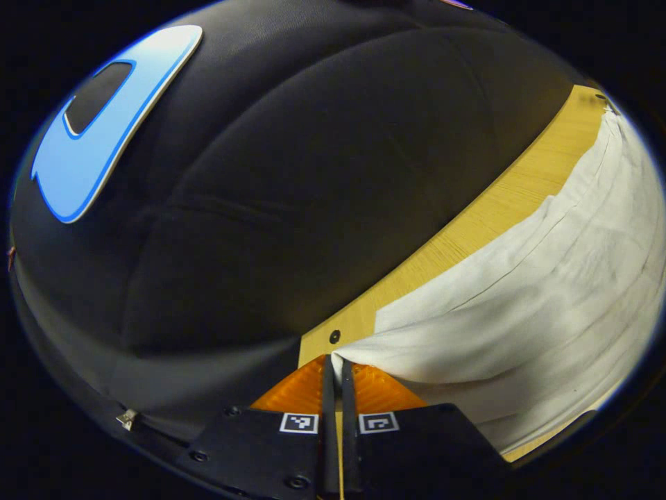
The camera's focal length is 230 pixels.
<question>What's the distance to the point at (484, 214) from the camera position? Use a full sentence.</question>
<answer>The range from the camera to the point at (484, 214) is 22.1 cm.</answer>
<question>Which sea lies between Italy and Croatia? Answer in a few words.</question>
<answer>The Adriatic Sea</answer>
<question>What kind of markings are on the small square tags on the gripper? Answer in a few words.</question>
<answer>Black and white blocky patterns</answer>
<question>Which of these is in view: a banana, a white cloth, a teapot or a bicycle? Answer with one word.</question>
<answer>Cloth</answer>
<question>Depth-wise, the spot at (341, 161) or the spot at (438, 289): which comes first? Use a full sentence.</question>
<answer>Comparing the spot at (341, 161) with the spot at (438, 289), the nearer to the camera is the spot at (341, 161).</answer>
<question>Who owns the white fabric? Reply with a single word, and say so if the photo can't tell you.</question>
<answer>Unknown</answer>
